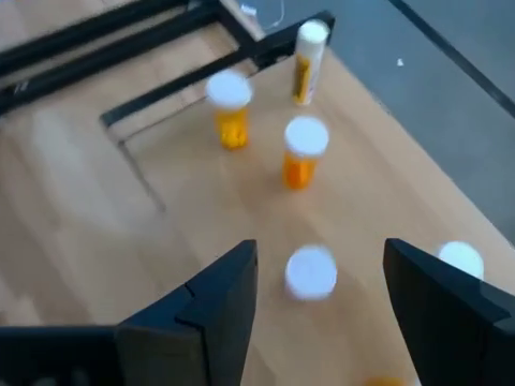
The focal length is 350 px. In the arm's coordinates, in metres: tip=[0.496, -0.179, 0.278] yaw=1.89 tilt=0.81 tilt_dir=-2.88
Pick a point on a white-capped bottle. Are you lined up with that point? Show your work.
White-capped bottle: at (311, 271)
Going straight down, the gripper lands at: (304, 292)
Error right in the image ≈ 0.003 m
Error up in the image ≈ 0.010 m
Image right, in the arm's axes = (cos(yaw), sin(yaw)) = (cos(1.89), sin(1.89)) = (-0.314, 0.949)
Image up, in the arm's axes = (-sin(yaw), cos(yaw)) = (-0.949, -0.314)
Move = error right × image right + error up × image up = 0.003 × (-0.314, 0.949) + 0.010 × (-0.949, -0.314) = (-0.010, 0.000) m
Target = tip + move = (0.496, -0.179) + (-0.010, 0.000) = (0.486, -0.179) m
Length of the move = √((-0.010)² + 0.000²) = 0.010 m
Lined up (within 0.02 m)? 0.010 < 0.02, so yes
